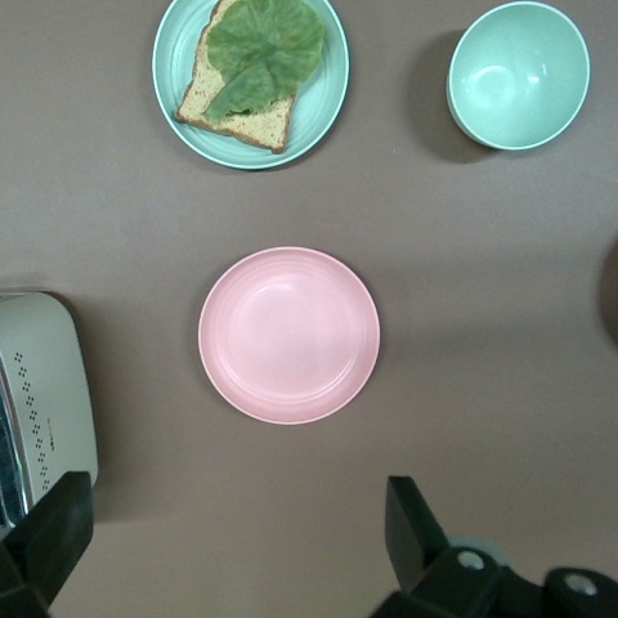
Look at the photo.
Does the pale pink flat round plate at (289, 335) lie closer than 7.3 inches to the tips of the claw?
A) No
B) Yes
A)
